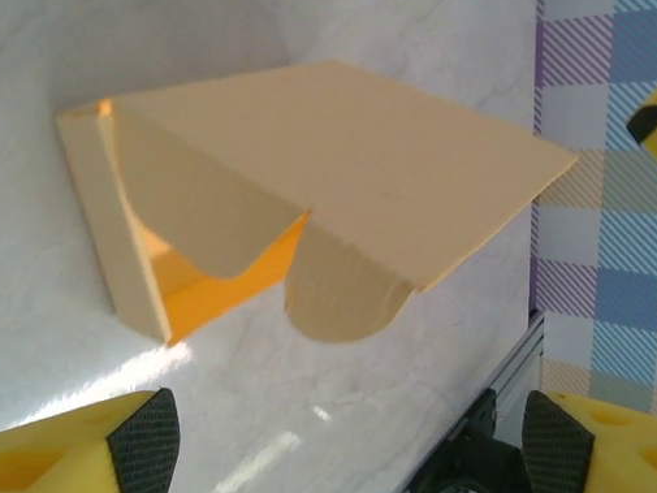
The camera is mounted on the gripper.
- the paper box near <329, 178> height off gripper centerline, wrist view (cm; use signs: + is up): +1.3
- the paper box offset from gripper (L/R) (cm; count right as positive): -0.6
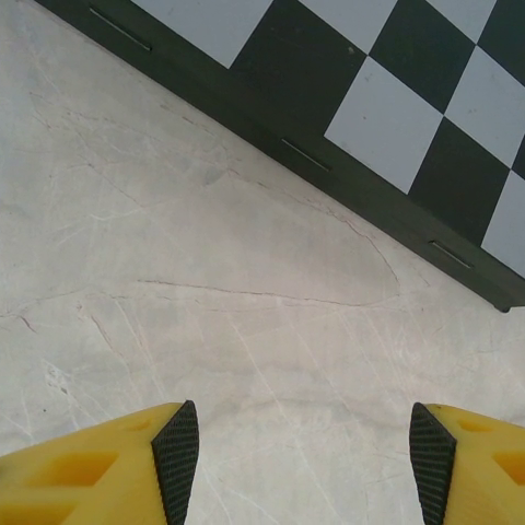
- the checkerboard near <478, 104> height off gripper centerline, wrist view (cm; positive means up): +5.4
- the checkerboard offset from gripper (L/R) (cm; positive means right): +7.6
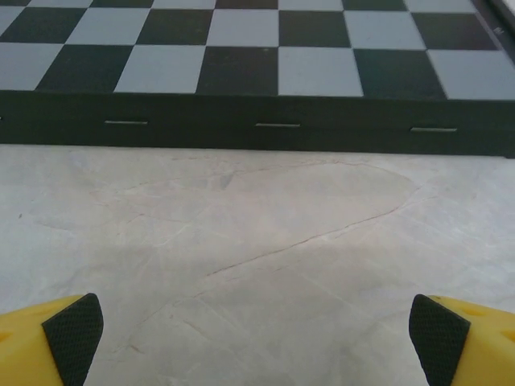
- the checkerboard near <428, 50> height off gripper centerline, wrist view (cm; positive means up): +6.8
- the checkerboard near <428, 50> offset from gripper (L/R) (cm; count right as positive): +9.4
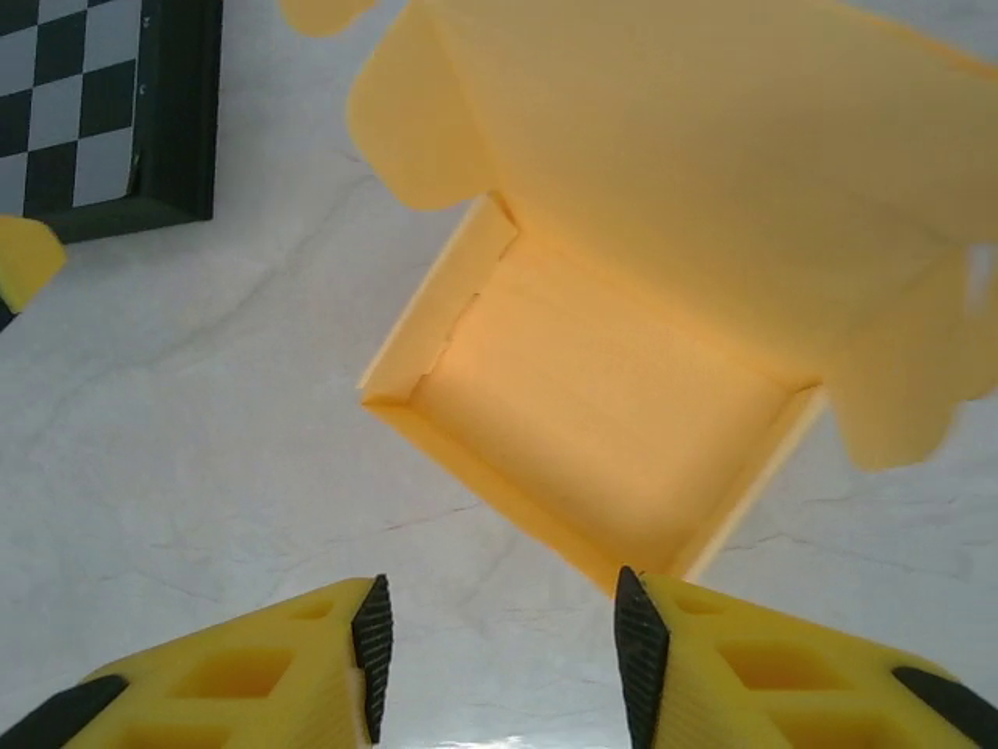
- the checkerboard near <81, 131> height off gripper centerline, wrist view (cm; use signs: + is up): +4.5
- the checkerboard near <81, 131> offset from gripper (L/R) (cm; use signs: + is right): -23.3
